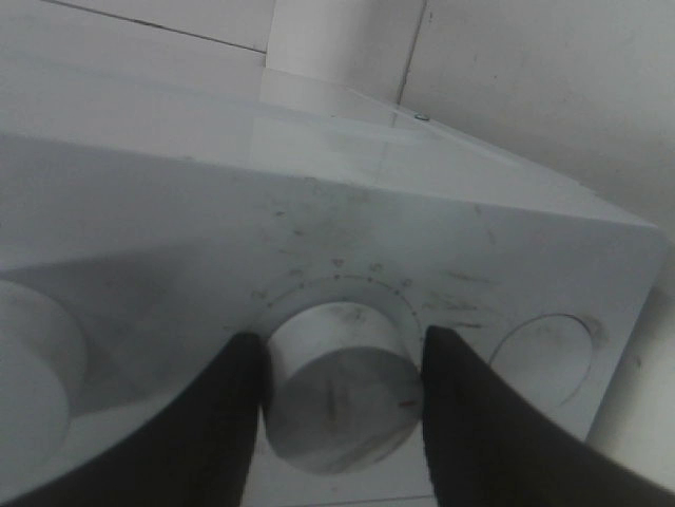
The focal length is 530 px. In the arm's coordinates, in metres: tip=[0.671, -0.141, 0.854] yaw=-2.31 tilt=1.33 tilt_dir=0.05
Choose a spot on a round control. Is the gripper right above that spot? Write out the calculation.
Round control: pixel (32, 360)
Spot straight below the gripper: (338, 369)
Gap right in the image ≈ 0.003 m
Gap up in the image ≈ -0.002 m
Image right, in the arm's axes = (cos(yaw), sin(yaw)) = (cos(-2.31), sin(-2.31)) = (-0.674, -0.739)
Image up, in the arm's axes = (-sin(yaw), cos(yaw)) = (0.739, -0.674)
Move = gap right × image right + gap up × image up = 0.003 × (-0.674, -0.739) + (-0.002) × (0.739, -0.674) = (-0.004, -0.001) m
Target = tip + move = (0.671, -0.141) + (-0.004, -0.001) = (0.667, -0.142) m
Length of the move = √((-0.004)² + (-0.001)²) = 0.004 m
Lined up (within 0.02 m)? 0.004 < 0.02, so yes
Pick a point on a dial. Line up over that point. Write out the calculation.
Dial: pixel (340, 386)
Spot straight below the gripper: (338, 369)
Gap right in the image ≈ 0.010 m
Gap up in the image ≈ -0.005 m
Image right, in the arm's axes = (cos(yaw), sin(yaw)) = (cos(-2.31), sin(-2.31)) = (-0.674, -0.739)
Image up, in the arm's axes = (-sin(yaw), cos(yaw)) = (0.739, -0.674)
Move = gap right × image right + gap up × image up = 0.010 × (-0.674, -0.739) + (-0.005) × (0.739, -0.674) = (-0.010, -0.004) m
Target = tip + move = (0.671, -0.141) + (-0.010, -0.004) = (0.661, -0.145) m
Length of the move = √((-0.010)² + (-0.004)²) = 0.011 m
Lined up to begin with (within 0.02 m)? 0.011 < 0.02, so yes
